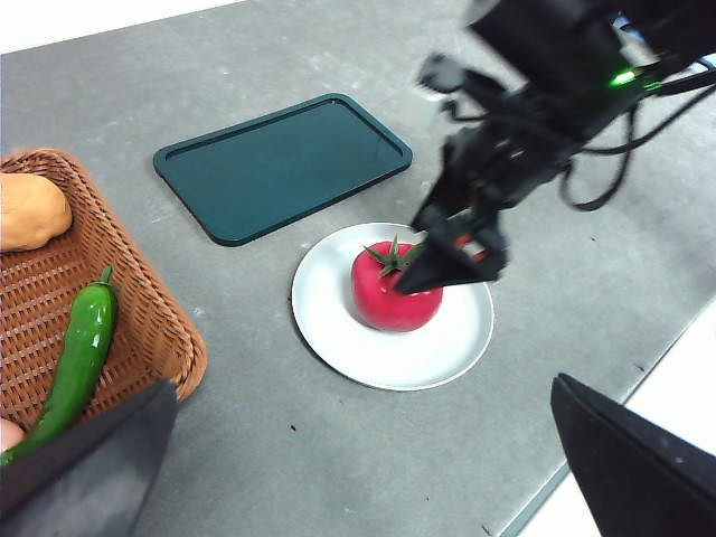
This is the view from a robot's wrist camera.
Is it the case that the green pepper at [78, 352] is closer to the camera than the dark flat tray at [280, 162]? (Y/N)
Y
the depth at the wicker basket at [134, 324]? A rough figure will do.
16 inches or so.
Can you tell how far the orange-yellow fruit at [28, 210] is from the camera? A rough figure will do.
Depth: 16 inches.
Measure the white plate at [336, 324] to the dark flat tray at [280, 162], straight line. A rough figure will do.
Estimated: 9 inches.
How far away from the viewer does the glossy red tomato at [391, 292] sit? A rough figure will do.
About 17 inches from the camera.
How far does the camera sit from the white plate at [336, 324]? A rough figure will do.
Roughly 18 inches.
